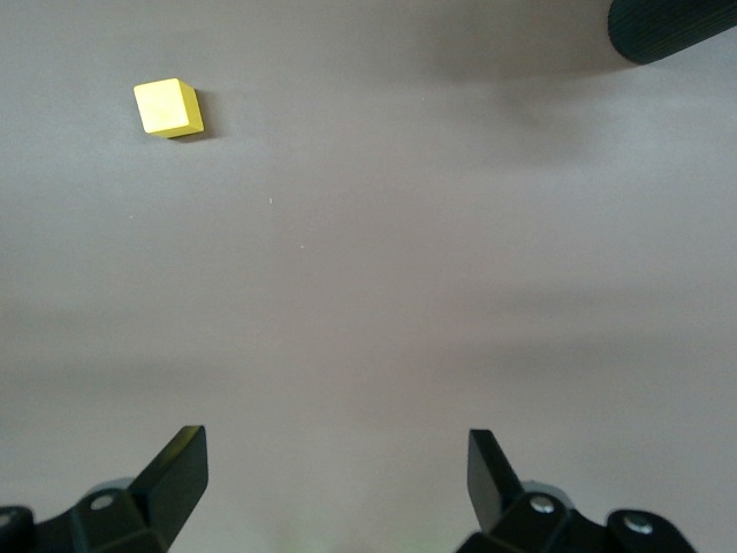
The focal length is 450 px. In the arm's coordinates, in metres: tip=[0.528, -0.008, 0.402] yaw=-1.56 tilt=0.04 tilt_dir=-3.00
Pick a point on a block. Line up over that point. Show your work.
Block: at (167, 103)
Spot straight below the gripper: (357, 274)
Gap right in the picture ≈ -0.198 m
Gap up in the picture ≈ 0.197 m
Picture right, in the arm's axes = (cos(yaw), sin(yaw)) = (cos(-1.56), sin(-1.56)) = (0.011, -1.000)
Picture up, in the arm's axes = (-sin(yaw), cos(yaw)) = (1.000, 0.011)
Move = gap right × picture right + gap up × picture up = -0.198 × (0.011, -1.000) + 0.197 × (1.000, 0.011) = (0.195, 0.200) m
Target = tip + move = (0.528, -0.008) + (0.195, 0.200) = (0.723, 0.192) m
Distance to move = √(0.195² + 0.200²) = 0.279 m
Lined up before moving (within 0.02 m)? 0.279 ≥ 0.02, so no
